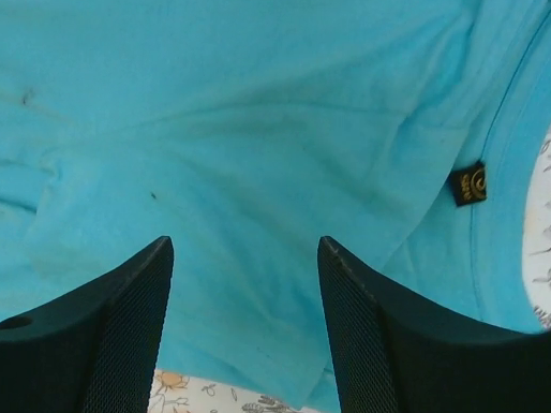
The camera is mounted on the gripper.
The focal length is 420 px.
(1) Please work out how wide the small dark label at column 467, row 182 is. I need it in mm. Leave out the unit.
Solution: 14
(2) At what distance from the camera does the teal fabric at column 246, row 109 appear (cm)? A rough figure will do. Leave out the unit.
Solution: 20
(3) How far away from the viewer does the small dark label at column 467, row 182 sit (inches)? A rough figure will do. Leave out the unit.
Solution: 7
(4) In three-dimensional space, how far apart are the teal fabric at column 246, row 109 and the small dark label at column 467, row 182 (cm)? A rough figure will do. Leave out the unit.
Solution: 11
